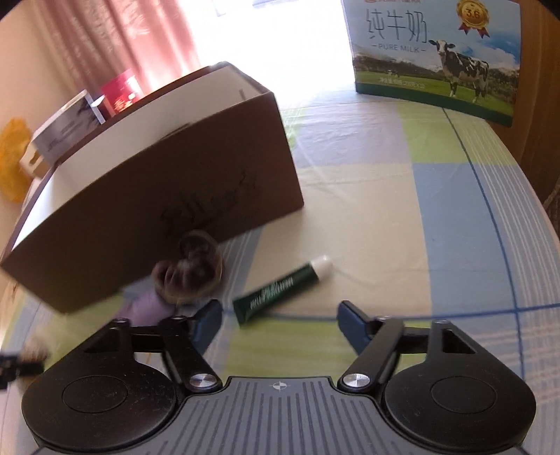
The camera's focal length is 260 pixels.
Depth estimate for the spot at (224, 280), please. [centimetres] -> 22.3 centimetres
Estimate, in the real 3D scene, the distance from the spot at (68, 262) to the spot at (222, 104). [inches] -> 12.4 inches
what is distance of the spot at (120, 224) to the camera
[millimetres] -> 192 millimetres
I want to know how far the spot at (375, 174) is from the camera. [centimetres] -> 25.4 centimetres
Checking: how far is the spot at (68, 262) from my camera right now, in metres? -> 0.196 metres
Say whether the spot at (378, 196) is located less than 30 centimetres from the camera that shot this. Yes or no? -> Yes
